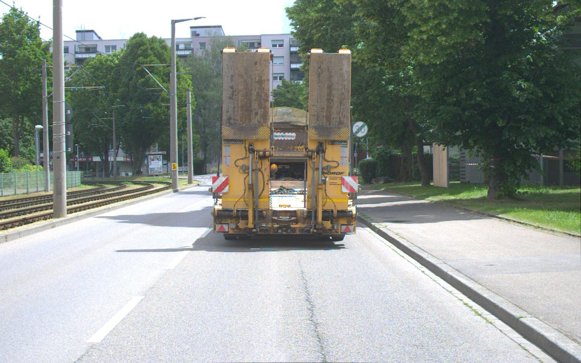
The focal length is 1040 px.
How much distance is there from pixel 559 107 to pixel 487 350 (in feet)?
70.7

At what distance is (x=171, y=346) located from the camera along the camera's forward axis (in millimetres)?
8630

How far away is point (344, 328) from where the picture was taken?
9.61 m

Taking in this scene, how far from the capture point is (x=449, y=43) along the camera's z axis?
28.0 m

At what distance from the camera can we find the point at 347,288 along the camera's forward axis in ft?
41.8

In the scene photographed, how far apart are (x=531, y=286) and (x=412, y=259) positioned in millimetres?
4572

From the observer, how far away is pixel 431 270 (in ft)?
48.5

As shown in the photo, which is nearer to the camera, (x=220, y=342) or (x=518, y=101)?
(x=220, y=342)

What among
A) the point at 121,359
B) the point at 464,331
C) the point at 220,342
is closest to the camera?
the point at 121,359

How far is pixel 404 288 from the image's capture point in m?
12.7

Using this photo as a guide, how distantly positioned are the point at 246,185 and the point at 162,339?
891cm

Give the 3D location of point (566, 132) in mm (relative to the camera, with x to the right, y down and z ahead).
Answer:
(7832, -1282, 29225)

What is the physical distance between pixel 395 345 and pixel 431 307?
2.35 meters

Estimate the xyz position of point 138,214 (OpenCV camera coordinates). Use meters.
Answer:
(-4.33, 1.05, 29.88)

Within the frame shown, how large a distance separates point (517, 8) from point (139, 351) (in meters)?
22.0

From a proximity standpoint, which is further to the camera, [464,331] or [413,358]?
[464,331]

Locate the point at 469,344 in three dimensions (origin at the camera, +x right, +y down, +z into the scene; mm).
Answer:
(1532, 1400, 8779)

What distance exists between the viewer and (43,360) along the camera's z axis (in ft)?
26.1

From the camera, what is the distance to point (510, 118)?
95.9 feet

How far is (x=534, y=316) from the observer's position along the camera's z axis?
969cm

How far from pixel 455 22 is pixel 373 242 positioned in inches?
391

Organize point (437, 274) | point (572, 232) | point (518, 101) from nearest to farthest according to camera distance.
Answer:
1. point (437, 274)
2. point (572, 232)
3. point (518, 101)

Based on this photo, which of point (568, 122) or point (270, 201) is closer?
point (270, 201)
